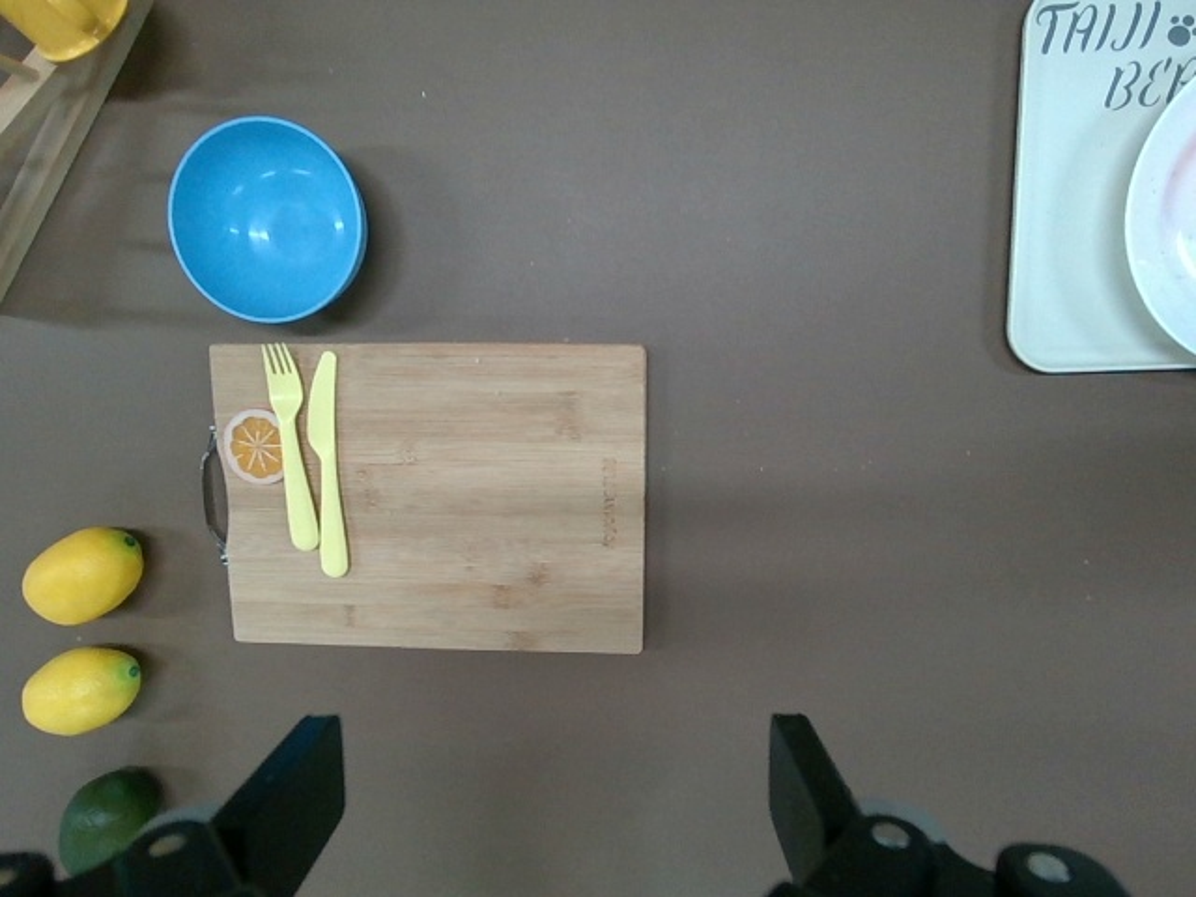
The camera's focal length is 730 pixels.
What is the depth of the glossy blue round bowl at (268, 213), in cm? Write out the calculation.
Actual span ≈ 13.4 cm
Opposite edges: (198, 287), (334, 151)
Apparent span = √((334 - 198)² + (287 - 151)²) = 192 px
Depth = focal length · actual span / apparent span = 730 · 13.4 / 192 = 50.9 cm
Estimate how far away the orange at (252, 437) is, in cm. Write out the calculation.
Actual span ≈ 5.5 cm
Opposite edges: (252, 410), (252, 481)
Apparent span = 481 - 410 = 71 px
Depth = focal length · actual span / apparent span = 730 · 5.5 / 71 = 56.5 cm
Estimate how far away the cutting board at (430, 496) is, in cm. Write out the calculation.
Actual span ≈ 32.5 cm
Opposite edges: (226, 494), (643, 499)
Apparent span = √((643 - 226)² + (499 - 494)²) = 417 px
Depth = focal length · actual span / apparent span = 730 · 32.5 / 417 = 56.9 cm
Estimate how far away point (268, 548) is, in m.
0.57
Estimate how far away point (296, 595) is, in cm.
57.4
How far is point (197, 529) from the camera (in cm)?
58.3
